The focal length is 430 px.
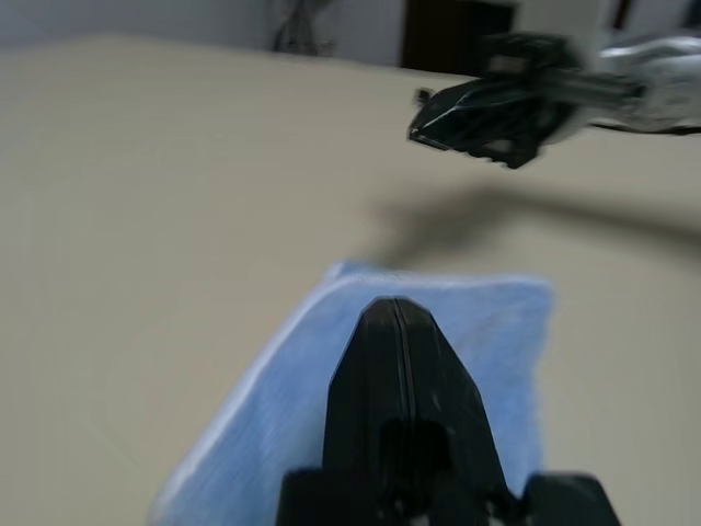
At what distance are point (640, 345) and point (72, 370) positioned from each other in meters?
0.292

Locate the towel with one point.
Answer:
(323, 380)

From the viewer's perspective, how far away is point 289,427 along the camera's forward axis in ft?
0.531

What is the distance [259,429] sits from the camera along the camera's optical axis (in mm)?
161

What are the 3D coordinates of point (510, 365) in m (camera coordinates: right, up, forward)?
(0.073, -0.045, 0.195)

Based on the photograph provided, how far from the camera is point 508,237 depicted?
30.0 cm

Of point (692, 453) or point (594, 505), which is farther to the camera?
point (692, 453)

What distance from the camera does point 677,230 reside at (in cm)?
31.0

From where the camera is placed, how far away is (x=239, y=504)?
0.468ft

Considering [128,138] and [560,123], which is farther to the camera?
[128,138]

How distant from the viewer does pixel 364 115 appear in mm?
465

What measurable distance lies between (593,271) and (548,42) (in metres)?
0.140

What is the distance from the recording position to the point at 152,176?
1.178 feet

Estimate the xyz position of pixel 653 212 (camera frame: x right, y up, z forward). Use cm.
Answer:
(23.2, 4.2, 32.8)

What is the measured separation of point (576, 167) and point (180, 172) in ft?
1.133

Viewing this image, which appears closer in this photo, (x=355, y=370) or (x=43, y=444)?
(x=355, y=370)

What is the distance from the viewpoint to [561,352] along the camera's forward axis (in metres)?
0.224

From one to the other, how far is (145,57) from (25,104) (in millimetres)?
204
